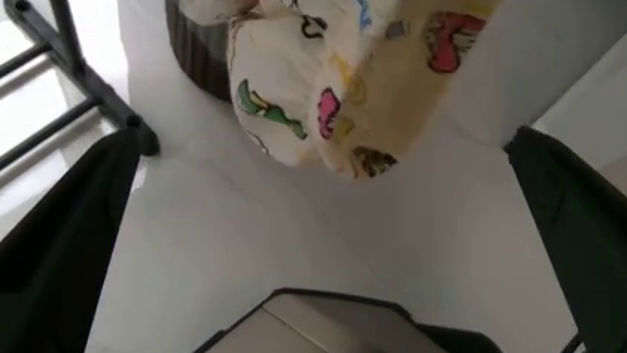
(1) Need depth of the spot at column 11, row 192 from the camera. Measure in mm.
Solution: 703
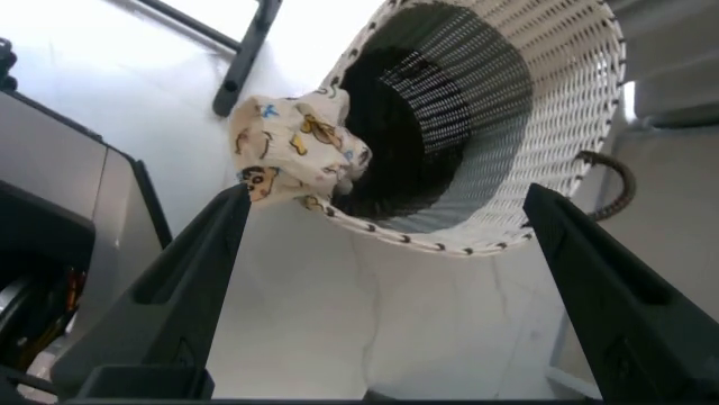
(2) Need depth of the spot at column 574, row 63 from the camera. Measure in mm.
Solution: 584
